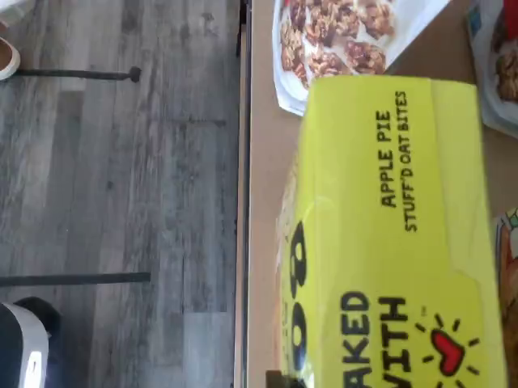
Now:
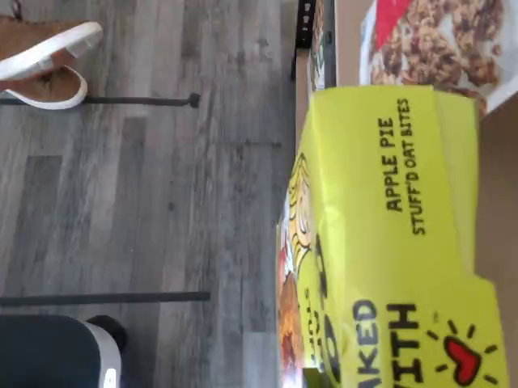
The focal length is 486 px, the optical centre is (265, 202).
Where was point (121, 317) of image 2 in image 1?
[55, 299]
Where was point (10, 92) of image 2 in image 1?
out of view
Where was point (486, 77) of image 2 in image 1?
[383, 27]
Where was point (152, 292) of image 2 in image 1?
[89, 273]
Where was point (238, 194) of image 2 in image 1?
[180, 173]
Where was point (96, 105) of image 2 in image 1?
[30, 78]
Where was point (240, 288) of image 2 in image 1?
[182, 269]
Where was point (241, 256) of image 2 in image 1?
[183, 236]
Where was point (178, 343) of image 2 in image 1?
[116, 326]
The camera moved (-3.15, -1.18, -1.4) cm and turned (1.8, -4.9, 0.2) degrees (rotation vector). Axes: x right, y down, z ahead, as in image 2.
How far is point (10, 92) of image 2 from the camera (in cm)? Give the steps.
Same point in image 1: out of view, so can't triangulate
Estimated depth ≈ 113.4 cm
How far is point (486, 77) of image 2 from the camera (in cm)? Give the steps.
Same point in image 1: (383, 27)
Lens distortion: small
Without the rotation = (383, 27) rotated by (-1.8, 4.9, -0.2) degrees = (426, 39)
Parallax in x = 426 − 486 = -60 px
Pixels from centre = 426 − 265 = 161 px
Depth = (focal length × move right − pixels from centre × move ahead) ÷ parallax = (486 × (-3.15) − 161 × (-1.4)) ÷ (-60) = (-1530.9 − (-225.4)) ÷ (-60) = -1305.5 ÷ (-60) = 21.8 cm
